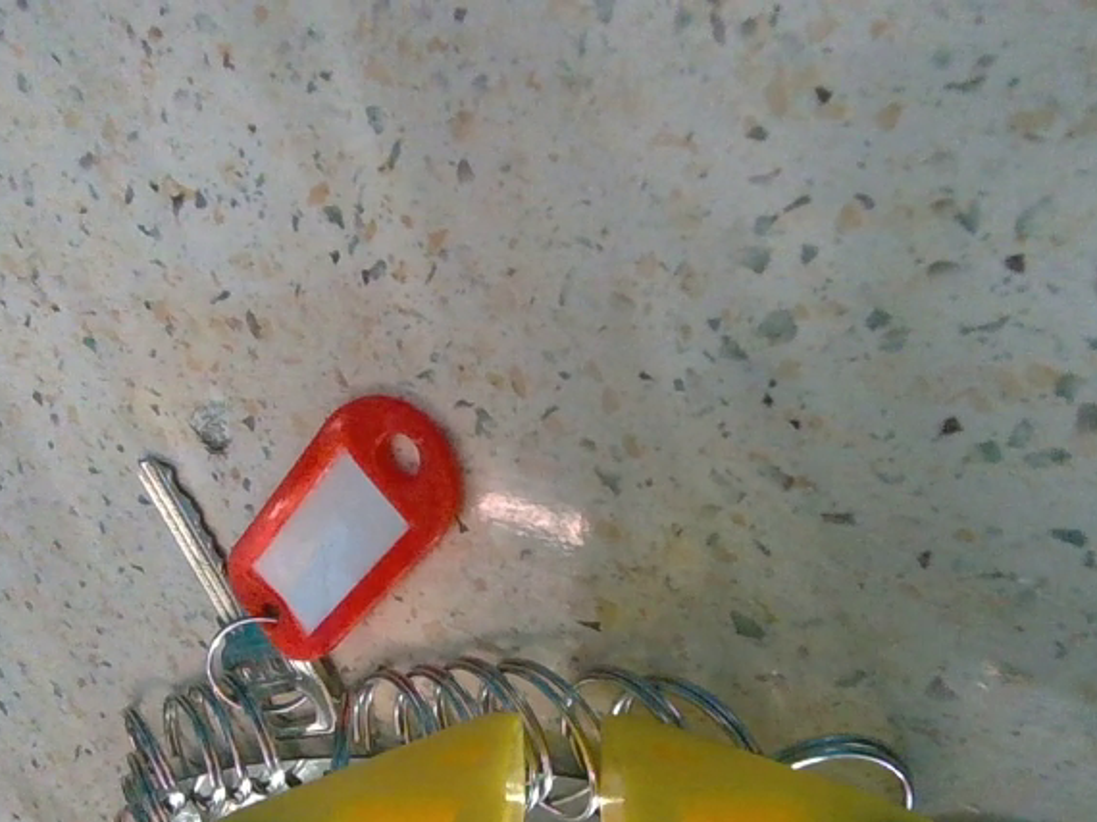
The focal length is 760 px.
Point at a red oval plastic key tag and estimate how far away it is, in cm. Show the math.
Position in the image: (358, 511)
Edges: (291, 470), (399, 578)
Size in the image = sqrt((399 - 291)^2 + (578 - 470)^2) = 153 px
Physical size ≈ 2.1 cm
Depth = focal length * physical size / size in the image = 760 * 2.1 / 153 = 10.4 cm
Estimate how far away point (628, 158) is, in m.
0.07
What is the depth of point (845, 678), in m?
0.09
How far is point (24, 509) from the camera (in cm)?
14.1
